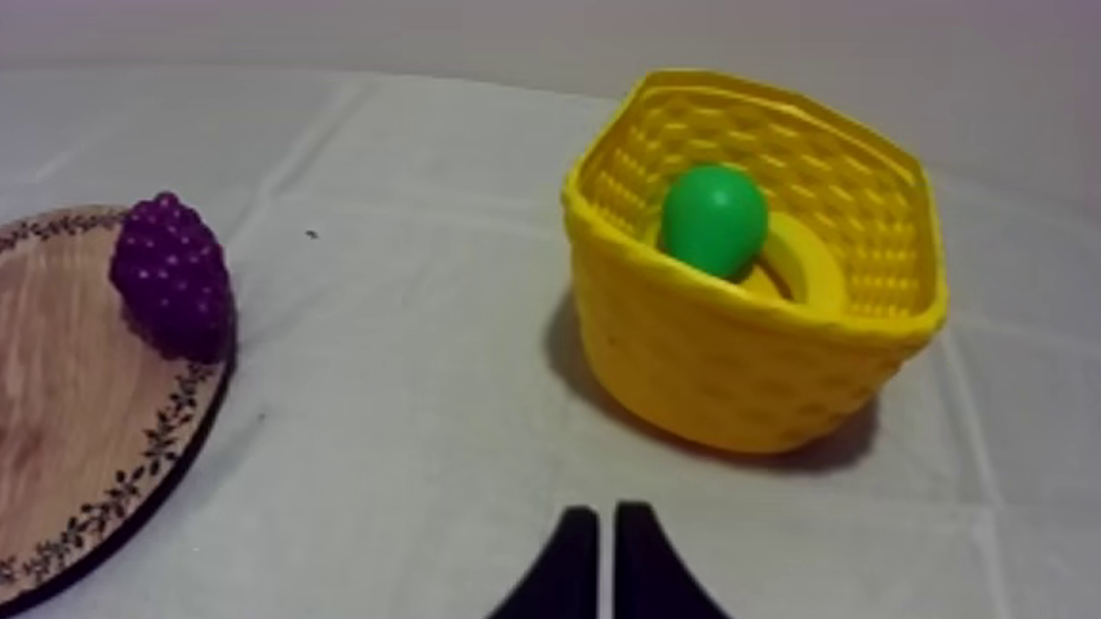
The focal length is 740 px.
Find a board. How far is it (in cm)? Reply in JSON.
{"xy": [54, 400], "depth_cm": 29.2}
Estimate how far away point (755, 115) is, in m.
0.435
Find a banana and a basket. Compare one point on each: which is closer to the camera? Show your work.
Banana: at (816, 267), depth ≈ 42.7 cm
Basket: at (738, 362), depth ≈ 29.8 cm
Compare the depths: 29.8 < 42.7
Answer: basket
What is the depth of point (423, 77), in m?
0.590
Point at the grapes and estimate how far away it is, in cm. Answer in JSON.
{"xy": [172, 277], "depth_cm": 30.1}
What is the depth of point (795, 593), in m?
0.302
